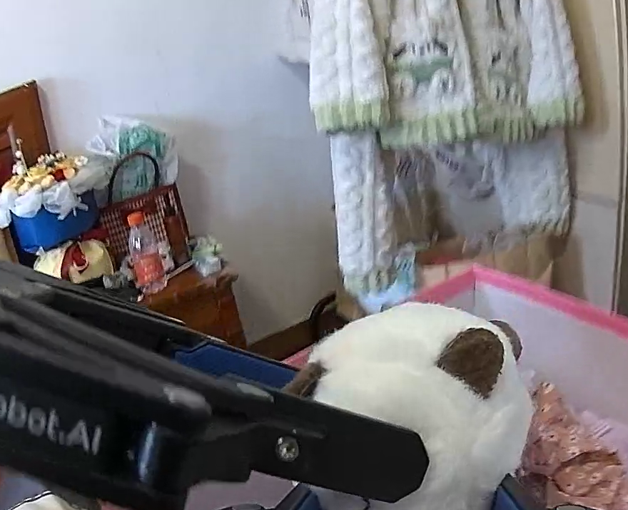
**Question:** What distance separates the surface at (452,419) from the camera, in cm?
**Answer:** 11.1 centimeters

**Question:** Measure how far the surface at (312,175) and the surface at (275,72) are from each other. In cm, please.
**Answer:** 33.9 centimeters

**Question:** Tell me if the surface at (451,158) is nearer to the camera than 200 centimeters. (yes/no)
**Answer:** yes

